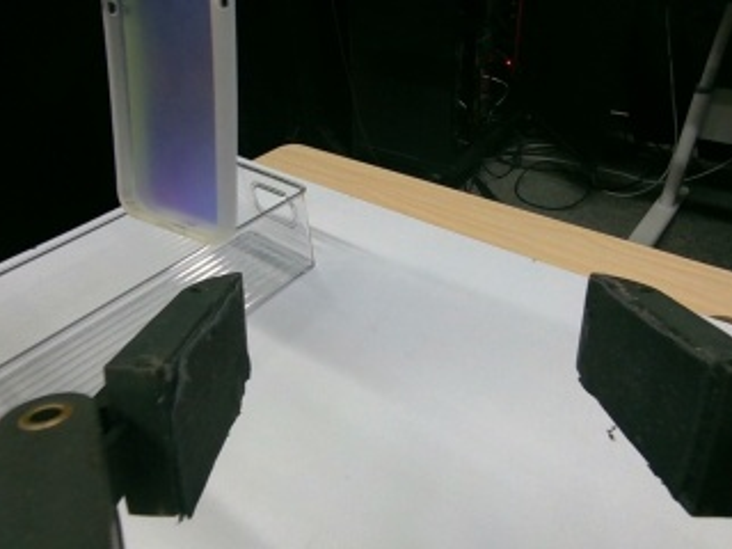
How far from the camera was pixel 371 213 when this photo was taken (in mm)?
485

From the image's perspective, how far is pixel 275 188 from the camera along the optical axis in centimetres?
39.6

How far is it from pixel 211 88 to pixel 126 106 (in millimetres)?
66

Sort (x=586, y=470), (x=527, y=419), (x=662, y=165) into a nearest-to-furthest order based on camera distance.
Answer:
(x=586, y=470) < (x=527, y=419) < (x=662, y=165)

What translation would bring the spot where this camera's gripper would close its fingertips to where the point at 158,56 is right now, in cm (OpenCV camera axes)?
(-10.4, -10.5, 11.3)

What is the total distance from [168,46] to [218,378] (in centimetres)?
19.1

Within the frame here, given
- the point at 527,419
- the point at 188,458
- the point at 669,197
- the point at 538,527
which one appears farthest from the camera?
the point at 669,197

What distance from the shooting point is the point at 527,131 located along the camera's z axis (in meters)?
1.986

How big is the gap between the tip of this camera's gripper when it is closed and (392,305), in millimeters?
266

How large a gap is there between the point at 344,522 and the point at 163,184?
0.193m

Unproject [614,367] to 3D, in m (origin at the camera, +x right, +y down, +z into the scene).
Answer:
(0.044, 0.016, 0.087)

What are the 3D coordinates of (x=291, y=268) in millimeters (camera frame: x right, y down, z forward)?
(-63, -5, 421)

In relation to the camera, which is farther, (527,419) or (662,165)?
(662,165)

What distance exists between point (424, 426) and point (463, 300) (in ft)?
0.379

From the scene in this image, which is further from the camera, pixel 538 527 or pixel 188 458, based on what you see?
pixel 538 527

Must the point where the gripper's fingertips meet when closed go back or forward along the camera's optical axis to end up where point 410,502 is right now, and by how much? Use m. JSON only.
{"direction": "forward", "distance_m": 0.144}

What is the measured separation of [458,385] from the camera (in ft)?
1.025

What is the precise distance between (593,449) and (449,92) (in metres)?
1.466

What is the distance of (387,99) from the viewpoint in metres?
1.644

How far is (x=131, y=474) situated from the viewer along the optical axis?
0.068 meters

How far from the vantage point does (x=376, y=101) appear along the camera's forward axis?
65.57 inches

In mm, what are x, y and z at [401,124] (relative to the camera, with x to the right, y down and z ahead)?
(121, -508, 1681)

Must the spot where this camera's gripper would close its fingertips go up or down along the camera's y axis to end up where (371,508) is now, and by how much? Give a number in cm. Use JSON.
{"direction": "down", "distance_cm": 11.5}

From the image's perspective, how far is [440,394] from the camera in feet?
1.012

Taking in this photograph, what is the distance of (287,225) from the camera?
39.6 centimetres

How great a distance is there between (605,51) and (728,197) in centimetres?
64.5

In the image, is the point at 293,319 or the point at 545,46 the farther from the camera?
the point at 545,46
